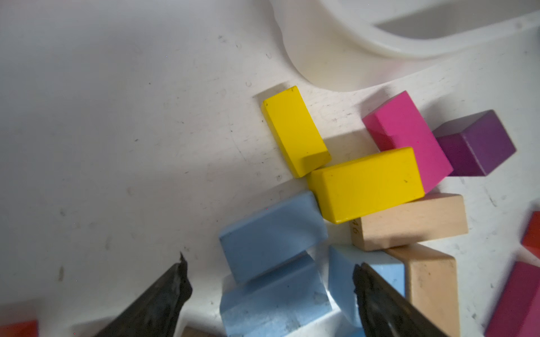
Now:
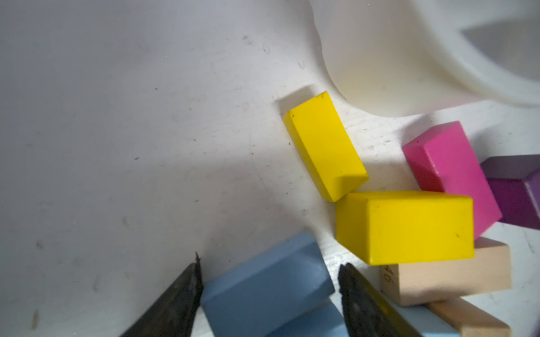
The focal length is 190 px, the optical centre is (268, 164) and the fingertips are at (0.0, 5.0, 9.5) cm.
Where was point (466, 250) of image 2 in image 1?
[416, 191]
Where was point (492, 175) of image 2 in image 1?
[441, 135]
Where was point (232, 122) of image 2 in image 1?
[213, 106]
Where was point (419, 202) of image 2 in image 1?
[367, 162]
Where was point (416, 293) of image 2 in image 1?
[378, 239]
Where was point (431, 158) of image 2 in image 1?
[383, 123]
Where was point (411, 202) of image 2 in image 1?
[360, 164]
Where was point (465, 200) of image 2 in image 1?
[406, 150]
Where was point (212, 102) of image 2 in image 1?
[195, 91]
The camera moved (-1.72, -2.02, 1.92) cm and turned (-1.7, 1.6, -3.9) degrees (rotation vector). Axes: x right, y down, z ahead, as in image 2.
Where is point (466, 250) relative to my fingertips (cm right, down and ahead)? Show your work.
Match in image 1: (416, 191)
Lens distortion: small
With the camera's turn undone = (416, 191) rotated by (1.7, -1.6, 3.9) degrees = (405, 194)
Parallax in x = 405 - 466 = -61 px
Pixels from centre = 405 - 268 = 137 px
Depth = (focal length * move right - pixels from centre * move ahead) / parallax = (190 * (-1.72) - 137 * 1.92) / (-61) = (-326.8 - 263.04) / (-61) = -589.84 / (-61) = 9.7 cm
Right of the camera ≈ 10.1 cm
Down from the camera ≈ 4.1 cm
From the fingertips = (right, down, depth) - fingertips = (10.1, 4.1, 9.7) - (0.0, 5.0, 9.5) = (10.1, -0.9, 0.2) cm
Between the fingers? no
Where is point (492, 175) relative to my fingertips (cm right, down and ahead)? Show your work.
Match in image 1: (441, 135)
Lens distortion: small
With the camera's turn undone = (441, 135) rotated by (1.7, -1.6, 3.9) degrees = (434, 141)
Parallax in x = 434 - 492 = -58 px
Pixels from centre = 434 - 268 = 166 px
Depth = (focal length * move right - pixels from centre * move ahead) / parallax = (190 * (-1.72) - 166 * 1.92) / (-58) = (-326.8 - 318.72) / (-58) = -645.52 / (-58) = 11.1 cm
Right of the camera = (x - centre x) * depth / focal length = (492 - 268) * 11.1 / 190 = 13.1 cm
Down from the camera = (y - centre y) * depth / focal length = (175 - 164) * 11.1 / 190 = 0.6 cm
From the fingertips = (right, down, depth) - fingertips = (13.1, 0.6, 11.1) - (0.0, 5.0, 9.5) = (13.1, -4.4, 1.6) cm
Between the fingers? no
